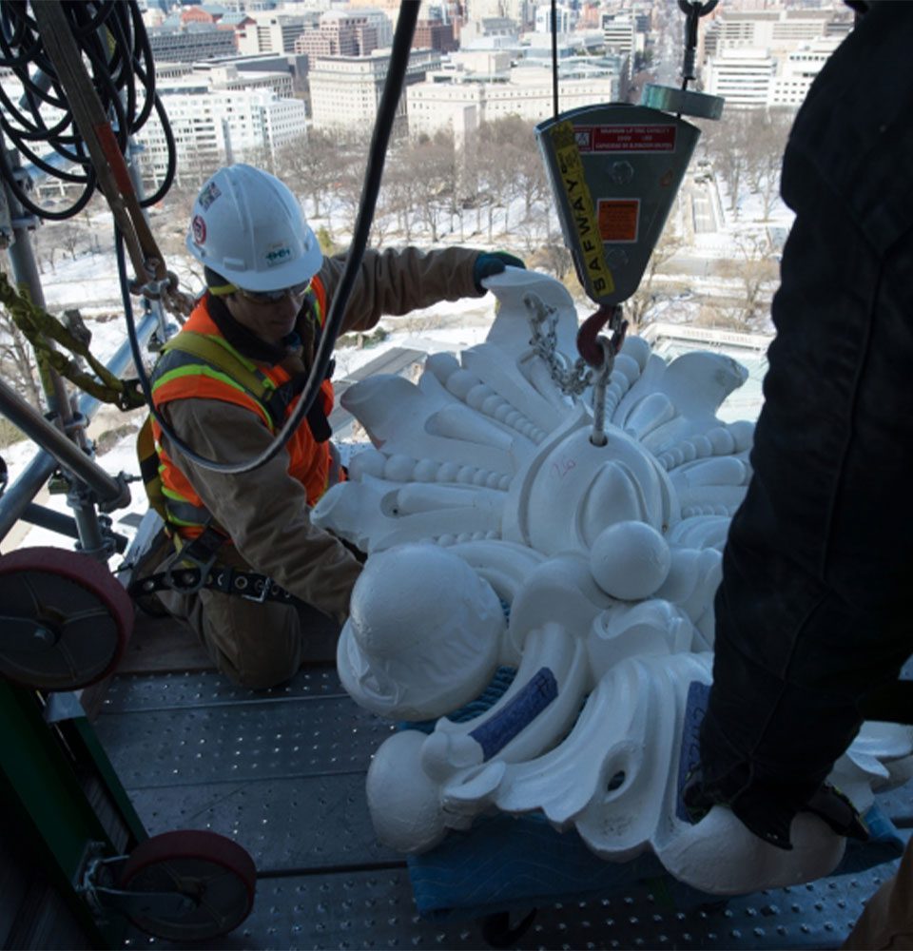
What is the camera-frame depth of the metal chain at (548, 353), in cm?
179.7
